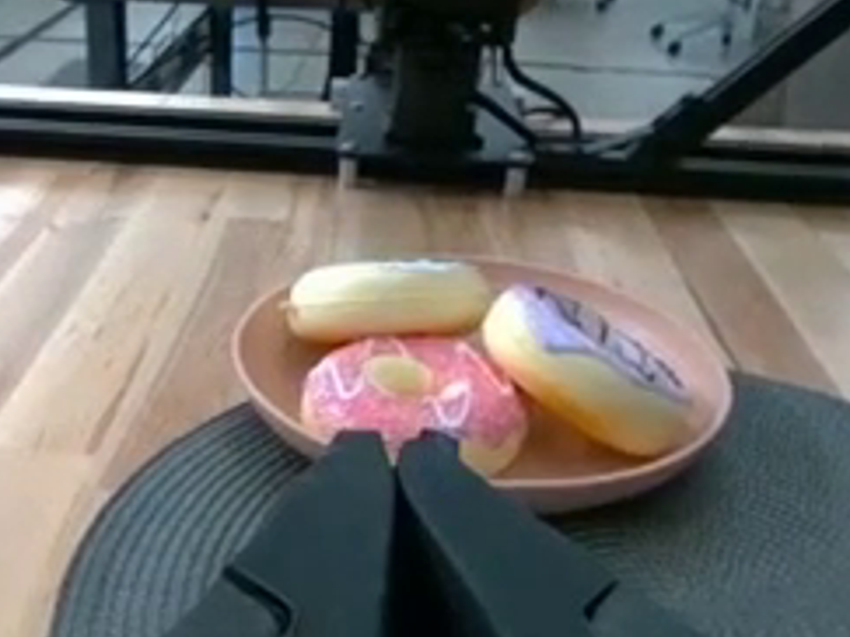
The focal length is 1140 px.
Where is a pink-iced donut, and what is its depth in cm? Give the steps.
Location: (411, 386)
Edge pixels: (311, 371), (526, 419)
Size in the image = √((526 − 311)² + (419 − 371)²) = 220 px
Real size ≈ 7.9 cm
Distance = focal length × real size / size in the image = 1140 × 7.9 / 220 = 40.9 cm
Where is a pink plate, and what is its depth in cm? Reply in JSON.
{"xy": [564, 477], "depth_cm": 39.7}
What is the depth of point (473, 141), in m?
0.735
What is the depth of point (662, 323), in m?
0.482
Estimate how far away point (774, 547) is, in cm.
37.6
